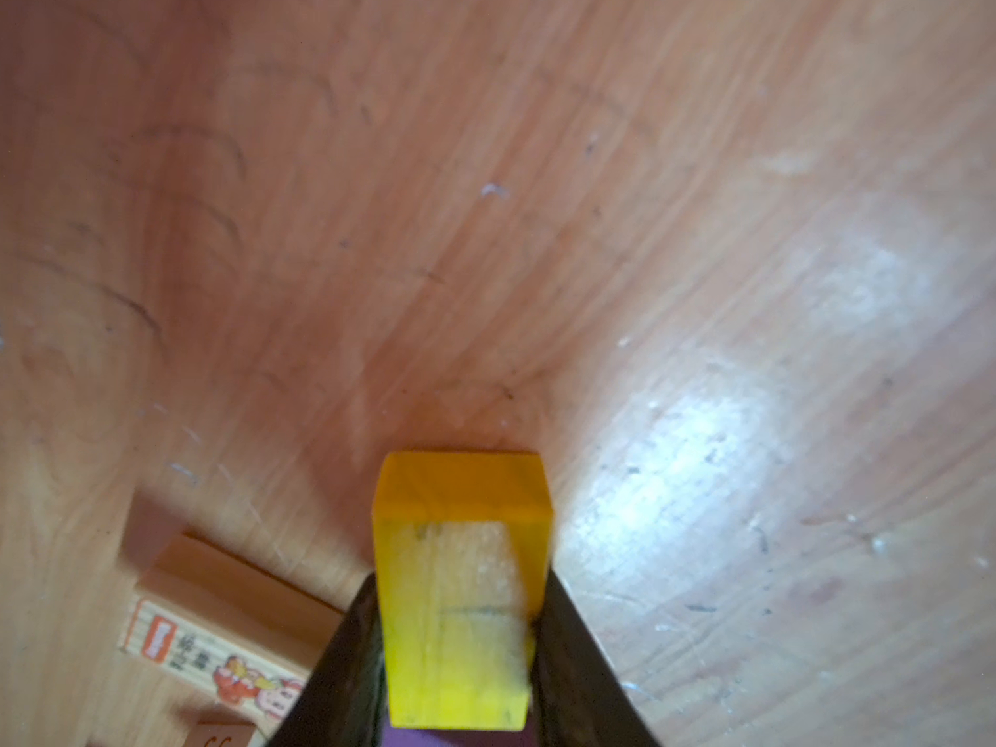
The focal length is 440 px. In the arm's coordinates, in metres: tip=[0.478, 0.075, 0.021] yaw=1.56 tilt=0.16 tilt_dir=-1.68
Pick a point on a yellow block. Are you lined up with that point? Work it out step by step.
Yellow block: at (464, 593)
Where the gripper would land: (465, 594)
Gap right in the picture ≈ 0.002 m
Gap up in the picture ≈ 0.016 m
Picture right, in the arm's axes = (cos(yaw), sin(yaw)) = (cos(1.56), sin(1.56)) = (0.011, 1.000)
Picture up, in the arm's axes = (-sin(yaw), cos(yaw)) = (-1.000, 0.011)
Move = gap right × picture right + gap up × picture up = 0.002 × (0.011, 1.000) + 0.016 × (-1.000, 0.011) = (-0.016, 0.002) m
Target = tip + move = (0.478, 0.075) + (-0.016, 0.002) = (0.462, 0.077) m
Length of the move = √((-0.016)² + 0.002²) = 0.016 m
Lined up (within 0.02 m)? 0.016 < 0.02, so yes
